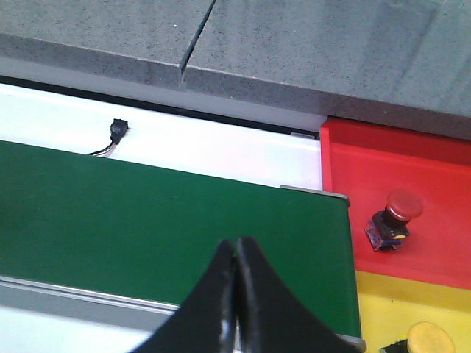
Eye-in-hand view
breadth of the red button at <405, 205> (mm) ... 36
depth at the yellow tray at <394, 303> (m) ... 0.397
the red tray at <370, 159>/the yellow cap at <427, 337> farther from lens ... red tray
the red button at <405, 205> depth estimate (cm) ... 39.6
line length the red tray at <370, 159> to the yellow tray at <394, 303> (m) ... 0.223
